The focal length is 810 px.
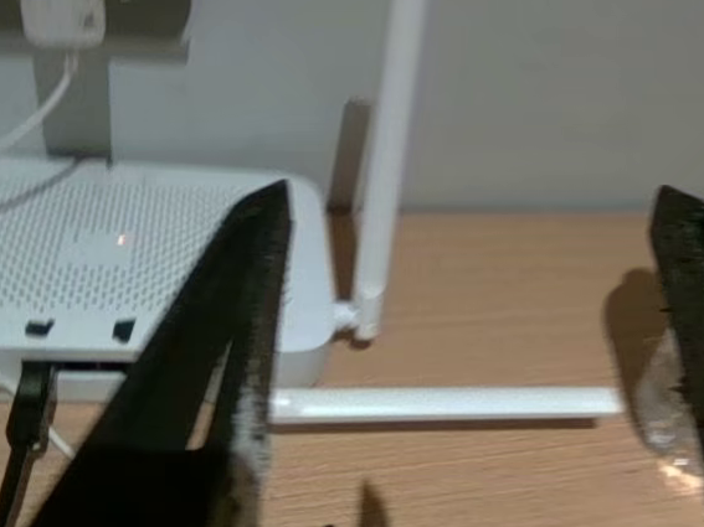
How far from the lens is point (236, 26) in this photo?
0.370 m

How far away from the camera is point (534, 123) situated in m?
0.454

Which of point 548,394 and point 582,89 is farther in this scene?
point 582,89

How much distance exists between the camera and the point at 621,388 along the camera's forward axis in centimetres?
38.2

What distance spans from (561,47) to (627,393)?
0.603 ft

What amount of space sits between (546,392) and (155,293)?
172mm

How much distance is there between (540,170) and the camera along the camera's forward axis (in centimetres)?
48.2

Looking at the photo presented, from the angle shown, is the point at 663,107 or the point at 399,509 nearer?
the point at 399,509

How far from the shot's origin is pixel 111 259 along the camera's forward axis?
0.348 m

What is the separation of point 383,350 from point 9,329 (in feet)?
0.530

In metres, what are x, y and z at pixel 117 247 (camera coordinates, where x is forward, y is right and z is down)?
(0.355, -0.101, -0.007)

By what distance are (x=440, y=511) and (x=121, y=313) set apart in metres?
0.150

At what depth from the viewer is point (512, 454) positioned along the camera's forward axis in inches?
13.63

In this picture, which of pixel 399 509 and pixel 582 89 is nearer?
pixel 399 509

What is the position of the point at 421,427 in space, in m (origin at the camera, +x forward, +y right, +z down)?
(0.351, 0.030, 0.071)

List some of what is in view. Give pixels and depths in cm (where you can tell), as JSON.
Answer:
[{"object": "router", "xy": [68, 247], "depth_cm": 35.1}, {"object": "black ethernet cable", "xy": [25, 408]}]

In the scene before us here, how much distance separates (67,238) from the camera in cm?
35.5

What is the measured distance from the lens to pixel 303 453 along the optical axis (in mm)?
334
